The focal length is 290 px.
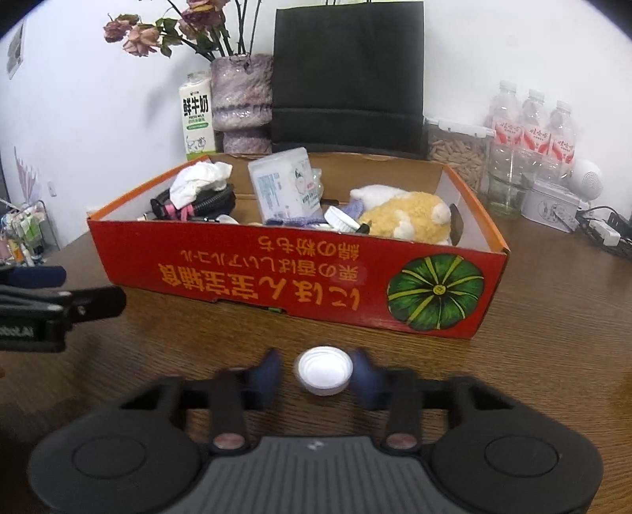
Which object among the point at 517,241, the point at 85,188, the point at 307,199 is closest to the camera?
the point at 307,199

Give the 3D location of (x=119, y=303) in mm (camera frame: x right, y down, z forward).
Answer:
(-120, 11, 151)

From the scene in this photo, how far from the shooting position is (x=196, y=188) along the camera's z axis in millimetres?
251

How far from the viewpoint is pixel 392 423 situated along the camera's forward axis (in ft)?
0.21

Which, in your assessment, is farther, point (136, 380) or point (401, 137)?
point (401, 137)

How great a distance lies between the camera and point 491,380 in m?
0.16

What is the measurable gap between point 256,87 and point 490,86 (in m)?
0.43

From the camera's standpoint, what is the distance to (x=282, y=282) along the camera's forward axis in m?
0.19

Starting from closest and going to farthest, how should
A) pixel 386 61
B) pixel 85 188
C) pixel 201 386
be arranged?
1. pixel 201 386
2. pixel 386 61
3. pixel 85 188

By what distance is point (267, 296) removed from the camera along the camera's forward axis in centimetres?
19.8

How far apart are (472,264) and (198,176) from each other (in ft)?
0.81

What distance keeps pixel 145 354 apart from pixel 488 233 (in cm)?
24.7

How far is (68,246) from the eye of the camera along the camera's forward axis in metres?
0.33

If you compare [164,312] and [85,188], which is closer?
[164,312]

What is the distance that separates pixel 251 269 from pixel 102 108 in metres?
1.00

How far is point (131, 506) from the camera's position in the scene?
0.03 meters

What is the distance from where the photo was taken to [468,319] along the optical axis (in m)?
0.17

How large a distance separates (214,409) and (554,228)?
1.722 ft

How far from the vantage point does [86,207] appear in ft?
3.10

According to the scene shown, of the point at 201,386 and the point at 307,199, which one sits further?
the point at 307,199

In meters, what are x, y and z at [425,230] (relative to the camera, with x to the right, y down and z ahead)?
(0.090, -0.046, 0.230)

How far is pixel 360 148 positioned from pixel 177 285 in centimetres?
36.2

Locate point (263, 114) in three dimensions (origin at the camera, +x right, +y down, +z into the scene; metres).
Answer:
(-0.096, -0.312, 0.465)
